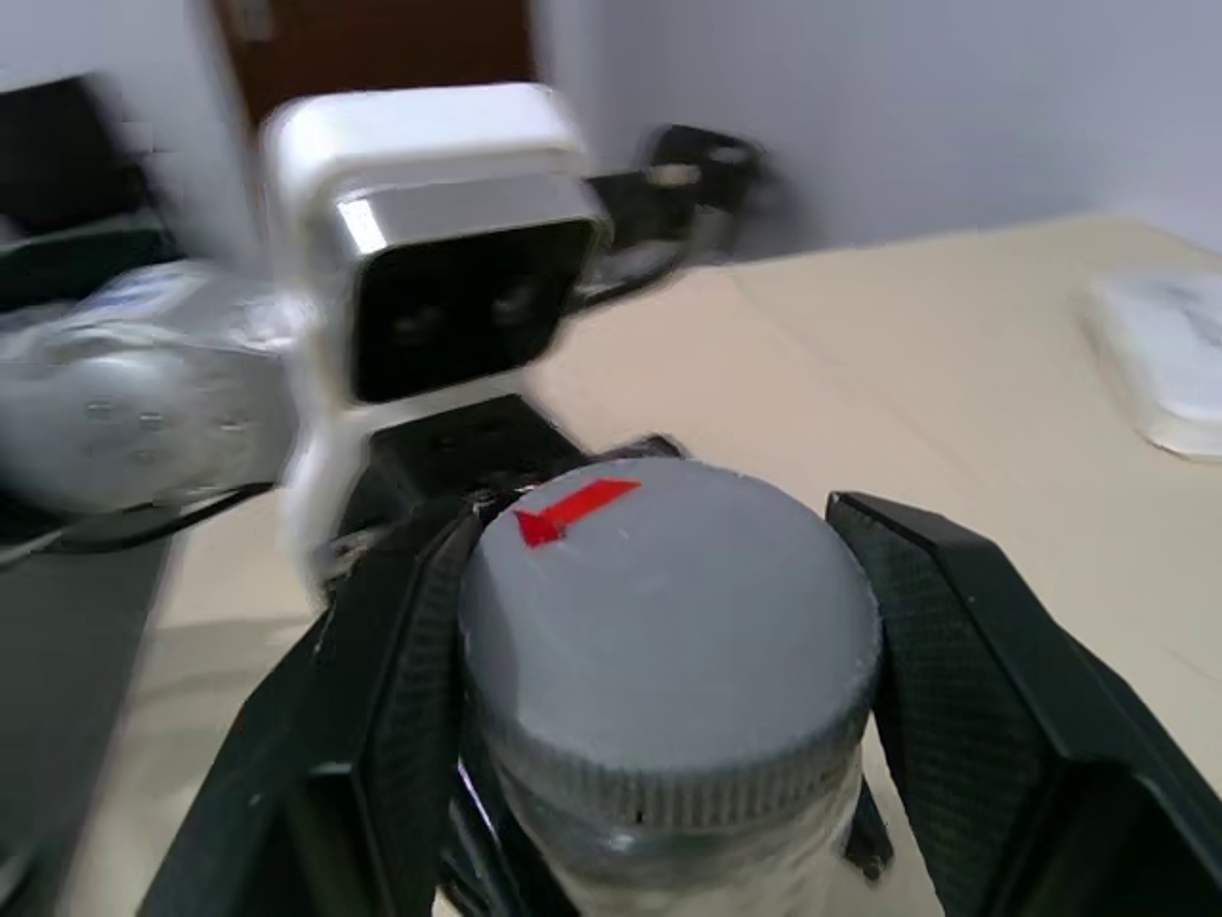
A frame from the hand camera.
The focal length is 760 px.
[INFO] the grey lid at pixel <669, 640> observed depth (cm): 7.6
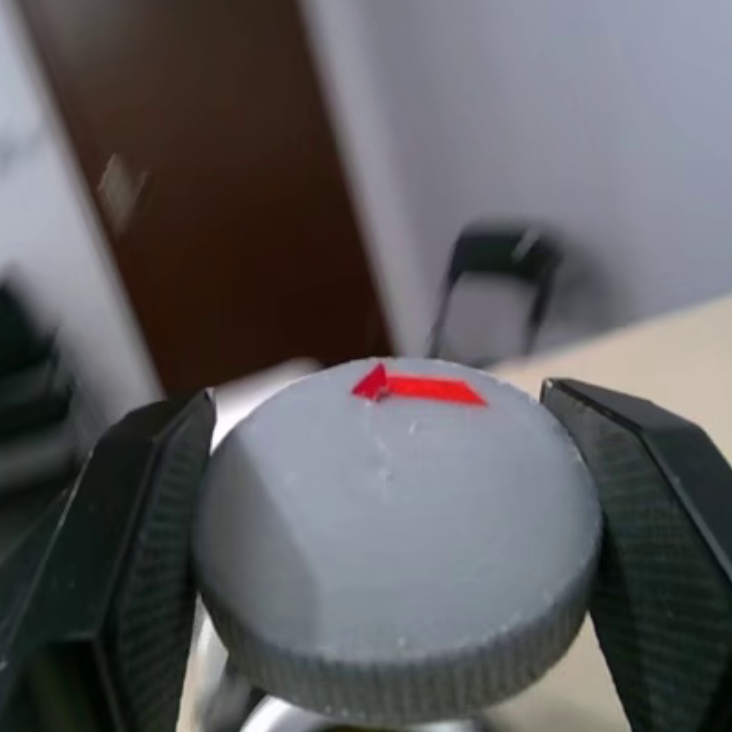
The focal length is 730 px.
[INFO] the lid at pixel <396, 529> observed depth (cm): 8.0
